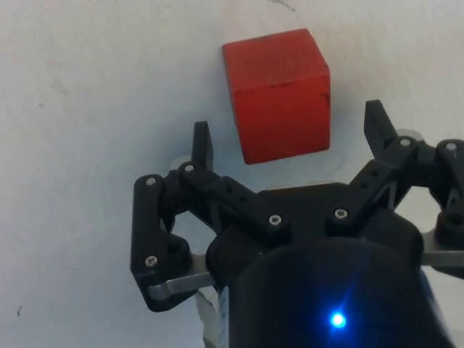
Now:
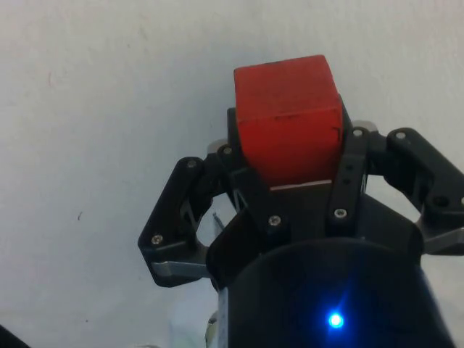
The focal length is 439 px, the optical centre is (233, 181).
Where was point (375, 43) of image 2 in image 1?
[394, 66]
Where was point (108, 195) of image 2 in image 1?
[51, 285]
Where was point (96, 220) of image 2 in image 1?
[41, 313]
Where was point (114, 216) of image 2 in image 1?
[64, 305]
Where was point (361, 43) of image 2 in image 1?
[375, 68]
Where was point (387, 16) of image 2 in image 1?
[411, 29]
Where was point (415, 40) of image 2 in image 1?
[449, 58]
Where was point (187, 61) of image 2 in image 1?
[132, 117]
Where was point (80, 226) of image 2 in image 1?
[22, 321]
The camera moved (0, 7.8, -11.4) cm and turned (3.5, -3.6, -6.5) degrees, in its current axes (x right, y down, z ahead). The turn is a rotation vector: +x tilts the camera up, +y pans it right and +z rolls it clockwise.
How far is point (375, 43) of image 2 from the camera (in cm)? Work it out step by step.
In image 1: (394, 66)
Lens distortion: small
Without the rotation = (394, 66) rotated by (-3.5, 3.6, 6.5) degrees = (434, 112)
Disparity in y = 112 - 43 = 69 px
Pixels from centre = 112 - 181 = -69 px
Depth = (focal length * move down - pixels from centre * move ahead) / disparity = (439 * 7.8 - (-69) * (-11.4)) / 69 = (3424.2 - 786.6) / 69 = 2637.6 / 69 = 38.2 cm
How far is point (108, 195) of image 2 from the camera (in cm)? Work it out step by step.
In image 1: (51, 285)
Lens distortion: small
Without the rotation = (51, 285) rotated by (-3.5, 3.6, 6.5) degrees = (68, 291)
Disparity in y = 291 - 195 = 96 px
Pixels from centre = 291 - 181 = 110 px
Depth = (focal length * move down - pixels from centre * move ahead) / disparity = (439 * 7.8 - 110 * (-11.4)) / 96 = (3424.2 - (-1254)) / 96 = 4678.2 / 96 = 48.7 cm
